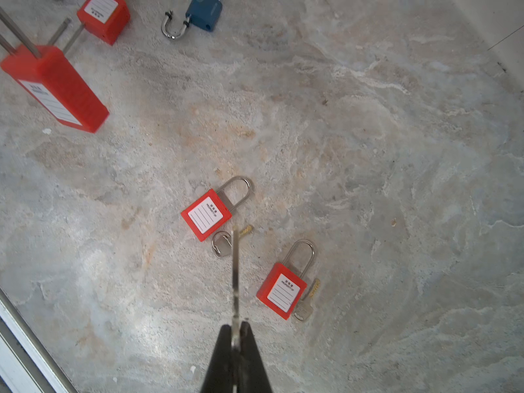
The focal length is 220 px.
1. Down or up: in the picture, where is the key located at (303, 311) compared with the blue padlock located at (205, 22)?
down
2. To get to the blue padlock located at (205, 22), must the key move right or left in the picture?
left
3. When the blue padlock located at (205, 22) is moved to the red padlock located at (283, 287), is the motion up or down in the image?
down
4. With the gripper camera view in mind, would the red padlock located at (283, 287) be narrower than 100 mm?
yes
